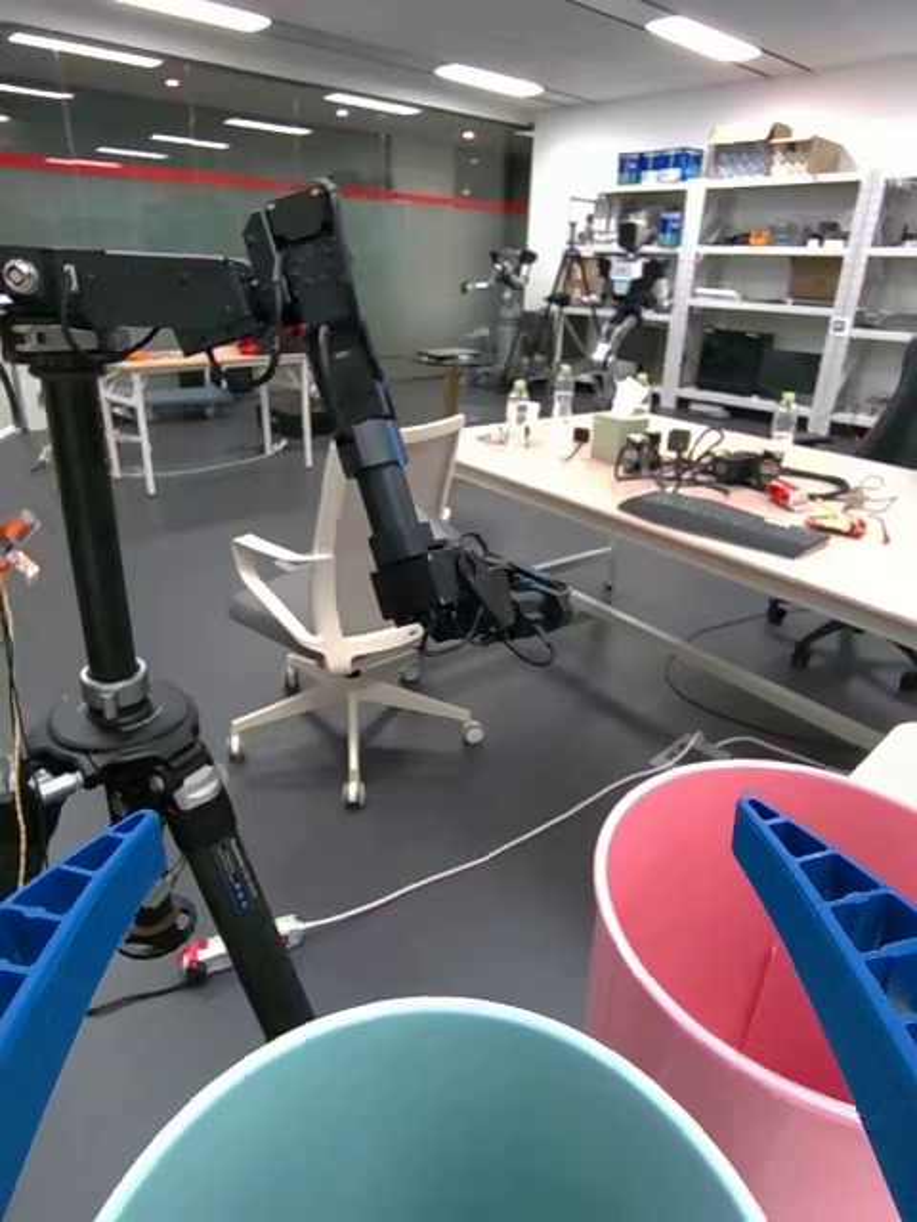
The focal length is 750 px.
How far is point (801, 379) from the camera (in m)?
6.552
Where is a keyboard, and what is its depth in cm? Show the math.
Pixel: (677, 510)
Endpoints: (628, 498), (820, 547)
Apparent size = sqrt((820 - 628)^2 + (547 - 498)^2) = 198 px
Actual size ≈ 43.3 cm
Distance from the camera = focal length * actual size / apparent size = 750 * 43.3 / 198 = 164.0 cm
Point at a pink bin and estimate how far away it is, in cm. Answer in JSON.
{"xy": [682, 965], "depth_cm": 37.4}
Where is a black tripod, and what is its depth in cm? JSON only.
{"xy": [142, 745], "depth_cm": 51.5}
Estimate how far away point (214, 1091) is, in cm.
20.1
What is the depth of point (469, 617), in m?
0.506
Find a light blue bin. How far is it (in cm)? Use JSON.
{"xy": [421, 1110], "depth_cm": 23.1}
